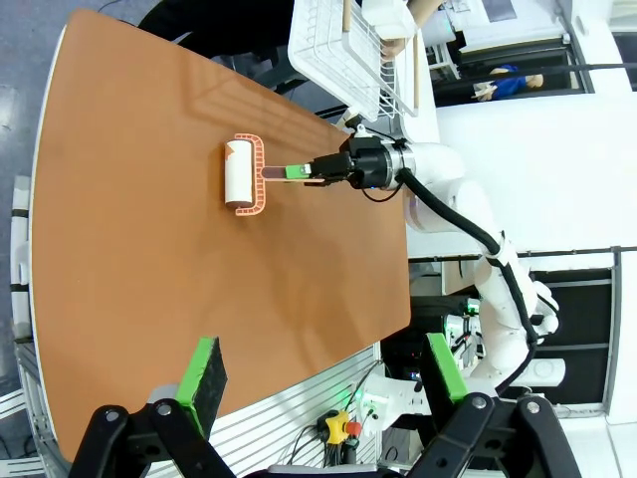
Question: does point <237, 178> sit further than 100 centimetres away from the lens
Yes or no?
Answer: No

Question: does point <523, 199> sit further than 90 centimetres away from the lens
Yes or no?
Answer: Yes

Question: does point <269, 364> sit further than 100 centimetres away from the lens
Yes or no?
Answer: No

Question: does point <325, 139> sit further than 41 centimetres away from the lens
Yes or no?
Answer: Yes

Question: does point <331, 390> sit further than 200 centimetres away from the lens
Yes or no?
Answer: No

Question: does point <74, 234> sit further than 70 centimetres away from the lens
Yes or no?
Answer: No

